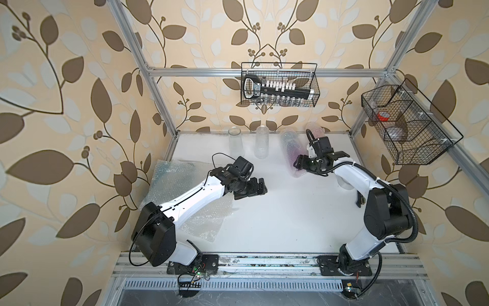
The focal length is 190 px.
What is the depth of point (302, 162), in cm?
82.6
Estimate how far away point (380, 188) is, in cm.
49.0
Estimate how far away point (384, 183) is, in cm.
48.9
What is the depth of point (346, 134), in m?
1.228
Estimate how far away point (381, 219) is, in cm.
46.5
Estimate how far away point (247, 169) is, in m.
0.662
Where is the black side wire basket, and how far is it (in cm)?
(403, 117), 81.6 cm
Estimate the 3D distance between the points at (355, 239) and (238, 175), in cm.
43.6
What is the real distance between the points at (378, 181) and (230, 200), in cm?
63.4
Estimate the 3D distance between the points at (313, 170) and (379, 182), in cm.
34.3
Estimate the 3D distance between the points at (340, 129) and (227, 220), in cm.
92.8
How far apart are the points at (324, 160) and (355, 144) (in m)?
0.695
